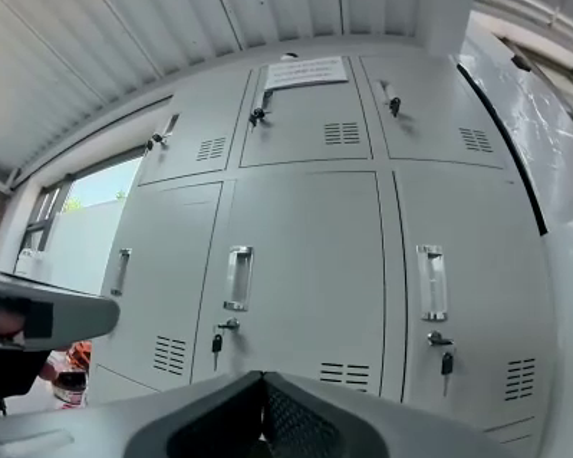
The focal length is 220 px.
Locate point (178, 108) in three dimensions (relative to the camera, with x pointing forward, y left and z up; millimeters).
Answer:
(599, 320, 384)

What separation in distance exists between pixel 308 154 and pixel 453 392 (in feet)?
1.470

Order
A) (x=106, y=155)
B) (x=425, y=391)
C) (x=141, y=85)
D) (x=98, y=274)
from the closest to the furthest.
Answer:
(x=425, y=391) → (x=98, y=274) → (x=141, y=85) → (x=106, y=155)

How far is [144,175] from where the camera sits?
49.5 centimetres

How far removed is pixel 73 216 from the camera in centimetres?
173.2

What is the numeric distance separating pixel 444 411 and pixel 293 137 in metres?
0.525

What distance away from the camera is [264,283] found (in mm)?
319

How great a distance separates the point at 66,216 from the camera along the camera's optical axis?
5.830ft

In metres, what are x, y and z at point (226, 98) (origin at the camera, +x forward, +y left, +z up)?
(0.559, 0.158, 0.366)

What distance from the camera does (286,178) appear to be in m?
0.396

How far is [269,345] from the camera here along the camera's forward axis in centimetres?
27.8

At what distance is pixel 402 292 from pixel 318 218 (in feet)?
0.550

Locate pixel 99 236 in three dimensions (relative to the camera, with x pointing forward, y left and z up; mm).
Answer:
(1495, 1589, -3)

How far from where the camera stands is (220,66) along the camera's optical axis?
1.336 m

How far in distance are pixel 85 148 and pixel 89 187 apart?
1.407 ft

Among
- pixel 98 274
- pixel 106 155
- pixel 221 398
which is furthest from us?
pixel 106 155

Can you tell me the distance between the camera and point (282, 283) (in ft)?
1.032

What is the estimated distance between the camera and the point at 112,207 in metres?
1.598

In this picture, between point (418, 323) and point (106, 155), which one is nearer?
point (418, 323)

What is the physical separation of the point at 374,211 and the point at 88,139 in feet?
8.820

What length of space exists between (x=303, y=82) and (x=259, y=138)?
0.706 feet

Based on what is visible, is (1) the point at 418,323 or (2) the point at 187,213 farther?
(2) the point at 187,213

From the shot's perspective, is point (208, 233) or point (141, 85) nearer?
point (208, 233)
